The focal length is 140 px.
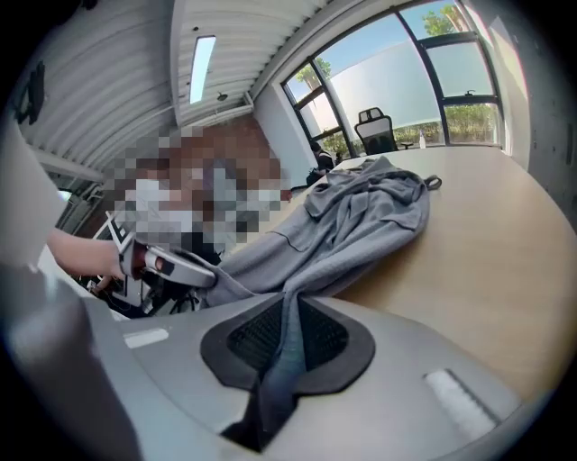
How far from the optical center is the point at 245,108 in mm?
2429

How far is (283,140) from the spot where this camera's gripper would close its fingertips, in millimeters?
3586

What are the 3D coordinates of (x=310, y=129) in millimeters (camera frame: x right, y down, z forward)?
(372, -2190, 2613)

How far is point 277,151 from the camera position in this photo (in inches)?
132.37

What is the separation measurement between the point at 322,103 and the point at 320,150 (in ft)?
3.399

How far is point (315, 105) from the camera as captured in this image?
84.30 inches

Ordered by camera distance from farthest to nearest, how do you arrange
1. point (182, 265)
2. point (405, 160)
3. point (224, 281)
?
1. point (405, 160)
2. point (224, 281)
3. point (182, 265)

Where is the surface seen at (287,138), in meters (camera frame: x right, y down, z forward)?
(-0.155, -2.096, 2.833)

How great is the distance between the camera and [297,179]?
3552 mm

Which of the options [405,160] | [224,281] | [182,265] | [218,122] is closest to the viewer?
[182,265]

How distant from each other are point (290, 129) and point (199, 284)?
3.315 m

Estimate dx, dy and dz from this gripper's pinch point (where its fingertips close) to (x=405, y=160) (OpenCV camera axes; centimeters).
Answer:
(53.5, -37.1, 39.0)

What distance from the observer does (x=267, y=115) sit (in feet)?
8.846

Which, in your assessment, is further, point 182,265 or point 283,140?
point 283,140

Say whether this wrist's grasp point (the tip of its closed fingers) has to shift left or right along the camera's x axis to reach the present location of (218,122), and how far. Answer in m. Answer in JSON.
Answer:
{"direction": "left", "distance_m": 1.695}

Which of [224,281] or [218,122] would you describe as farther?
[218,122]

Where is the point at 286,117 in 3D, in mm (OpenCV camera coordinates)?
(-162, -2371, 2440)

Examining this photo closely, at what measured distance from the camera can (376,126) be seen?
137.5cm

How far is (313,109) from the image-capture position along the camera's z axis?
2233 millimetres

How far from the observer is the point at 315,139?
8.798ft

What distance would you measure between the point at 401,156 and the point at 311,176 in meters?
1.901

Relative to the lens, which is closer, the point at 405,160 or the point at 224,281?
the point at 224,281

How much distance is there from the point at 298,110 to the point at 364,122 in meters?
1.727

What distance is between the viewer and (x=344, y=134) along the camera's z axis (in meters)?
2.169

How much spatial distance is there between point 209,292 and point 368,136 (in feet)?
7.123

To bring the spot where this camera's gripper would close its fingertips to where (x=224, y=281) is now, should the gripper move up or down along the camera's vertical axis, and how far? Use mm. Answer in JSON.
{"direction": "down", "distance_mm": 26}

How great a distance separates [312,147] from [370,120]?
110.9 cm
